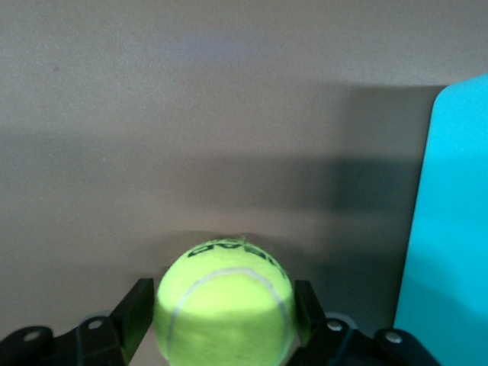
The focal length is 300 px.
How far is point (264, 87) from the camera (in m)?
0.15
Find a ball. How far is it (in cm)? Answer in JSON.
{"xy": [226, 301], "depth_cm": 12.1}
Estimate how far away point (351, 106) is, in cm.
15.7
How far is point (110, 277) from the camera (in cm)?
16.3
